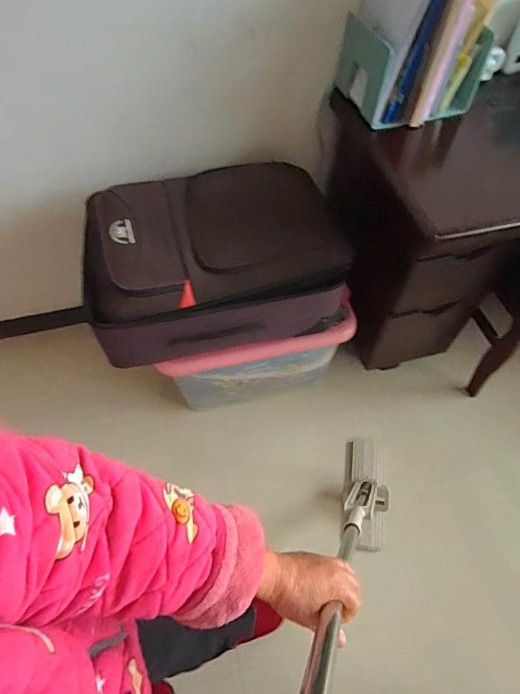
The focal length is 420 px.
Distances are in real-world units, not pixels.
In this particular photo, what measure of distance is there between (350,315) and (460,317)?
0.366 meters

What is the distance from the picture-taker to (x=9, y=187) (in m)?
1.059

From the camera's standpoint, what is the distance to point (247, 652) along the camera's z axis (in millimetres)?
1151

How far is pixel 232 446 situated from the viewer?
1380mm

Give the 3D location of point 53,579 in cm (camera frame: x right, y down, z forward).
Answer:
(-12.9, 14.5, 26.0)

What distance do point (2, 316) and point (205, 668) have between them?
1.224 metres

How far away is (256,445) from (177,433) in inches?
10.58

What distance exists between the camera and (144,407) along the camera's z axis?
1.403m

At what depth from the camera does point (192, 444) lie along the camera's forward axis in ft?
4.541

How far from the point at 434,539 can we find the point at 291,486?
47.0 centimetres

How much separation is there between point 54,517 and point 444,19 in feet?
3.509

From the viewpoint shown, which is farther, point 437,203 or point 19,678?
point 437,203

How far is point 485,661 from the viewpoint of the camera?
3.657 feet

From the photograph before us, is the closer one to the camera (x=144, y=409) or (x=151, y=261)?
(x=151, y=261)

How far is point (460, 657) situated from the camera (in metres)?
1.136

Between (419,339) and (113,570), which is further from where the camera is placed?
(419,339)

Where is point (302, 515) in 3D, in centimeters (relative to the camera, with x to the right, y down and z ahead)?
(12.7, 49.9, 123.9)

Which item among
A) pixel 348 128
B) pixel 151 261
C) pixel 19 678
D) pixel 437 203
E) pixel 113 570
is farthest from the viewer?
pixel 437 203

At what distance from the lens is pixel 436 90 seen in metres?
0.956

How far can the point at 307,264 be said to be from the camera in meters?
0.948

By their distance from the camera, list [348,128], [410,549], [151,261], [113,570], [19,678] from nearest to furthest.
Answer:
[19,678] → [113,570] → [151,261] → [348,128] → [410,549]

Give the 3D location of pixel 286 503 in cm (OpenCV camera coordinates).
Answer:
(7.9, 47.6, 126.7)

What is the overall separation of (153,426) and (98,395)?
0.680ft
